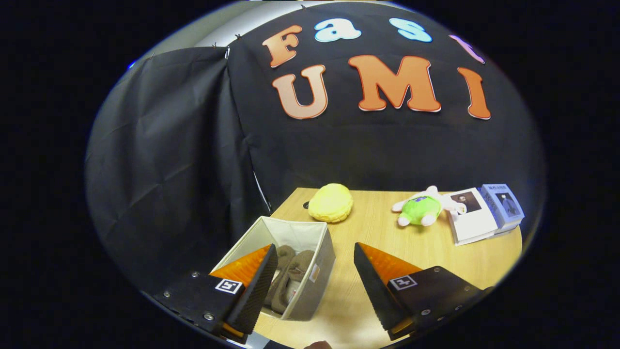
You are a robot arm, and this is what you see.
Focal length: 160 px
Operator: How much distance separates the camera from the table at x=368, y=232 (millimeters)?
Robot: 471
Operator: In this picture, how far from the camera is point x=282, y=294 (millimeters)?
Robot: 302
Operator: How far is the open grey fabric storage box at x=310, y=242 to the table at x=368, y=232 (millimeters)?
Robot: 214
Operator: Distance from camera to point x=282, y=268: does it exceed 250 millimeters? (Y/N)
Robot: Y
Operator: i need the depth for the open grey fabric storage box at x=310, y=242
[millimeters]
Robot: 367
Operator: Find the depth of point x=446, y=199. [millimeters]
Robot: 363
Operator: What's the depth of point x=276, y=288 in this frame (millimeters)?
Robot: 311
